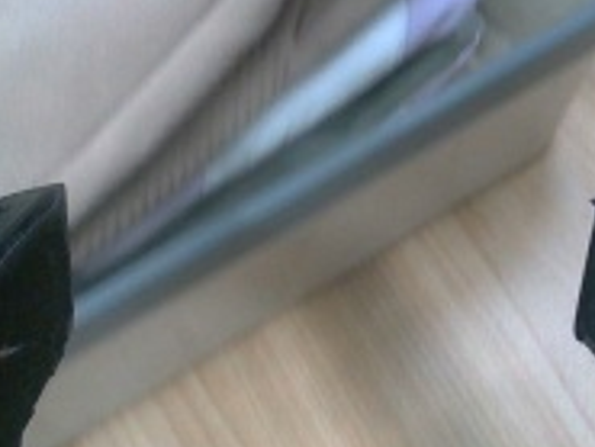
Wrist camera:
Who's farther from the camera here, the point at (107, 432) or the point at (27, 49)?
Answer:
The point at (107, 432).
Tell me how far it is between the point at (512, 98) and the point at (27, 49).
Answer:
11.3 centimeters.
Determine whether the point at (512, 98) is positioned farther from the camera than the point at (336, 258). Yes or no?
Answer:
No.
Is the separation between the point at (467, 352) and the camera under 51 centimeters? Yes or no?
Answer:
Yes.
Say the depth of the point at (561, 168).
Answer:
24.0 centimeters.
